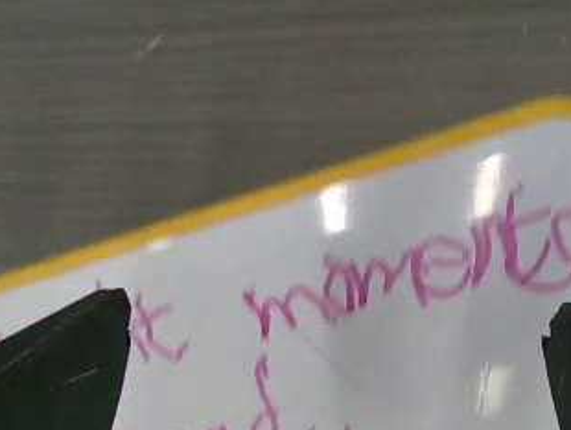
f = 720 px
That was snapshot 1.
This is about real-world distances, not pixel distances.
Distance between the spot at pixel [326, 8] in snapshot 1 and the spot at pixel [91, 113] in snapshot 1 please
16.7 cm
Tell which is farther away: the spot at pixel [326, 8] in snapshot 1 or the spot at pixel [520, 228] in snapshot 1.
the spot at pixel [326, 8] in snapshot 1
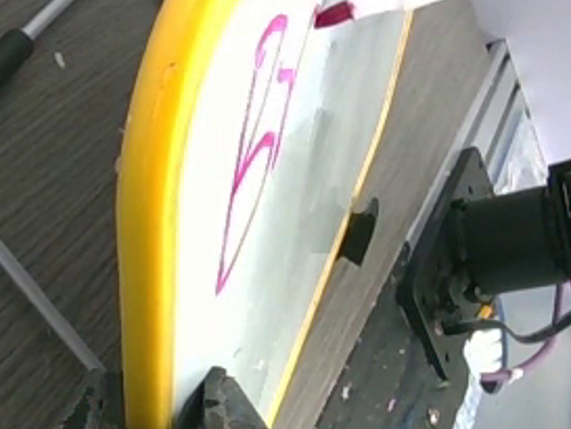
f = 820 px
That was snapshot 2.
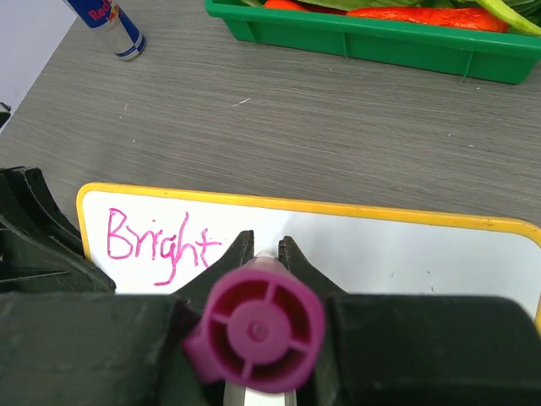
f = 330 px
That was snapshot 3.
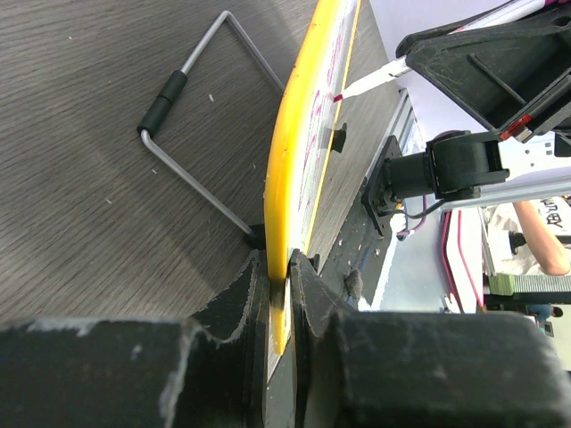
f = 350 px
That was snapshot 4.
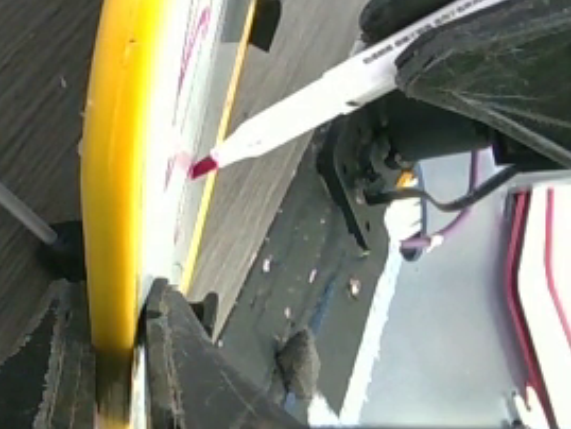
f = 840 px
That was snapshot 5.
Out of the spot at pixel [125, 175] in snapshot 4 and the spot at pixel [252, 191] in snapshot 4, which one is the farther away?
the spot at pixel [252, 191] in snapshot 4
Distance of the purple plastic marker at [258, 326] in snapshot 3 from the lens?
4.1 cm
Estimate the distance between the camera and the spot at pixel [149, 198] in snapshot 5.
9.9 cm
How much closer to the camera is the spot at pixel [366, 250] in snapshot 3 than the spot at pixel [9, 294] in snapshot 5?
7.2 cm
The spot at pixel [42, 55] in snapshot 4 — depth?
16.5 cm
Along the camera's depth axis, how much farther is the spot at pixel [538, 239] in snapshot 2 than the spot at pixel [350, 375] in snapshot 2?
10.4 cm
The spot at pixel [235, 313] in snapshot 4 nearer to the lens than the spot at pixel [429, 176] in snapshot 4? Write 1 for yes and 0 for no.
1
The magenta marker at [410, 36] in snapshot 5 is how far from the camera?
17.6 cm
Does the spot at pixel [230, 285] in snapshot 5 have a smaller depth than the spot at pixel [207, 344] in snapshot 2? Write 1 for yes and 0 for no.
0
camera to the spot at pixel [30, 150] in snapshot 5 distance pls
26.0 cm
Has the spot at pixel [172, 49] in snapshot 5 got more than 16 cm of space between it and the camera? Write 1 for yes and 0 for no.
0
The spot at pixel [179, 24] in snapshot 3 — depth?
49.6 cm
